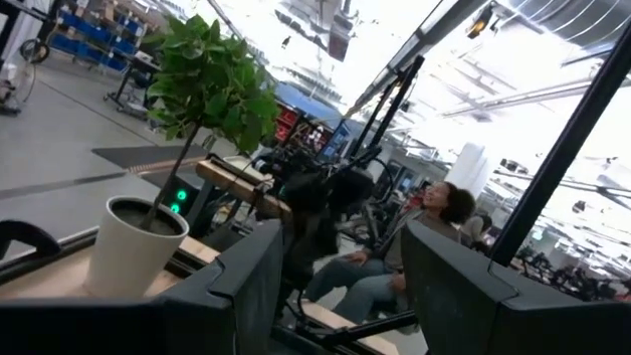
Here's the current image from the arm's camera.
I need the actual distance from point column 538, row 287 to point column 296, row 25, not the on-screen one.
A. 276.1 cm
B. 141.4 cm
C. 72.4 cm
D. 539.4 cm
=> D
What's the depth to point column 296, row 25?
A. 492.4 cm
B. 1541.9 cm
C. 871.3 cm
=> A
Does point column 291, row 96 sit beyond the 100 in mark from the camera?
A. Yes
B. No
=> A
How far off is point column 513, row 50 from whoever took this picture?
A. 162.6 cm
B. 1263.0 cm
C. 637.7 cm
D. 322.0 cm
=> D
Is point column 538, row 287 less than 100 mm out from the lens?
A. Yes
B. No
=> A
